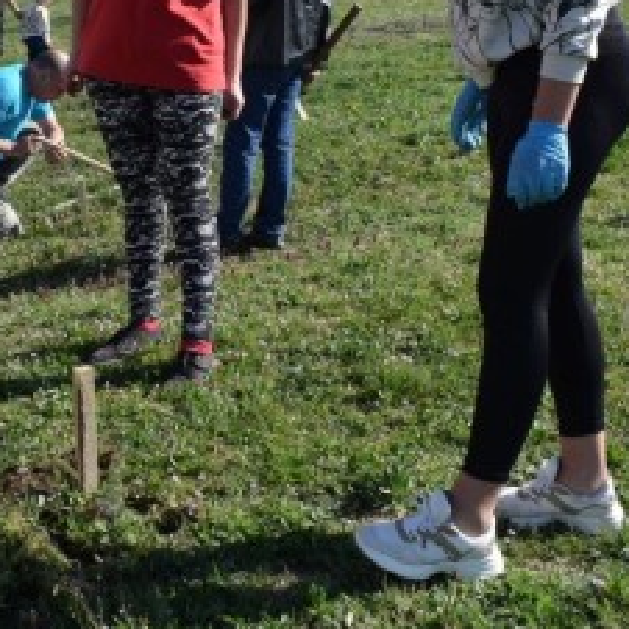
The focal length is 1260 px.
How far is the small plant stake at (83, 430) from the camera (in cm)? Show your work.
Edges: (82, 364), (90, 496)
True span ≈ 37.8 cm
Span in the image = √((90 − 82)² + (496 − 364)²) = 132 px
Depth = focal length × true span / span in the image = 1260 × 37.8 / 132 = 360.8 cm
